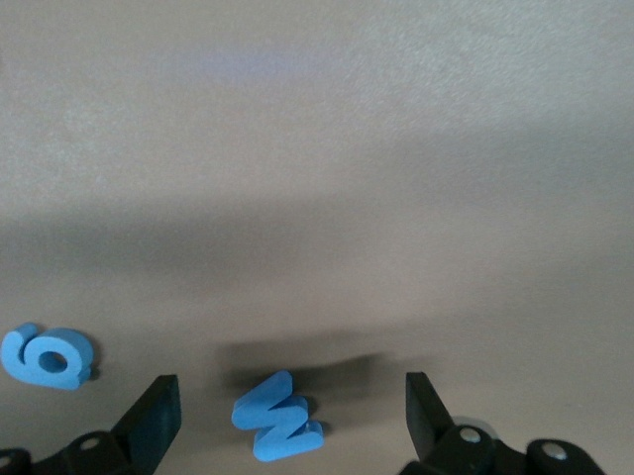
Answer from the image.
Q: Compare the depth of the spot at (515, 86) and the spot at (560, 354). Which is farther?
A: the spot at (560, 354)
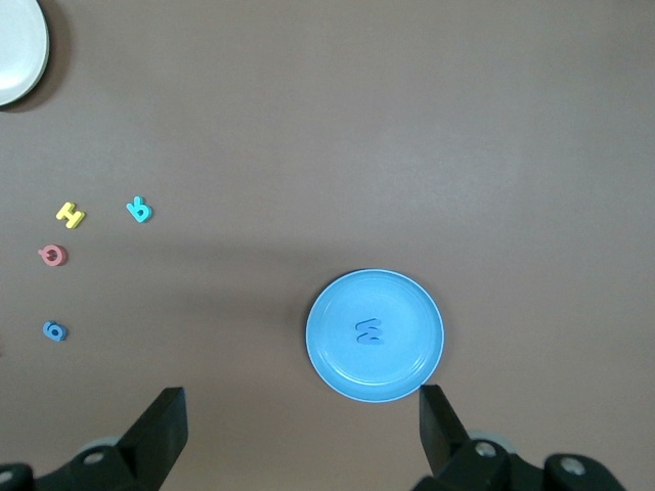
Q: Compare the depth of the spot at (433, 268) and the spot at (183, 405). Which is farther?
A: the spot at (433, 268)
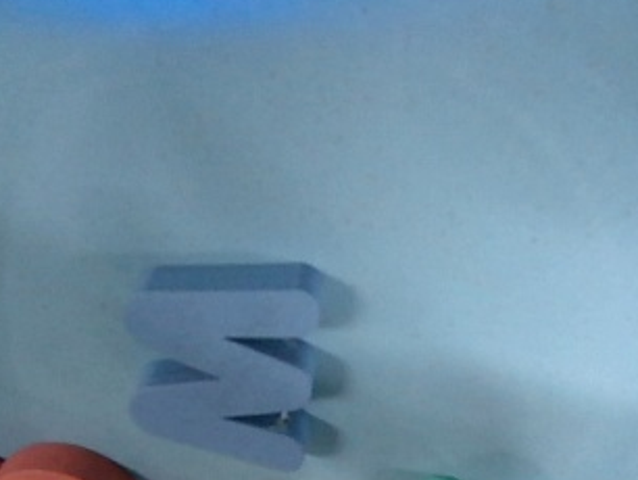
Q: Compare the depth of the spot at (115, 462) and the spot at (545, 253). Which is farther?
A: the spot at (115, 462)
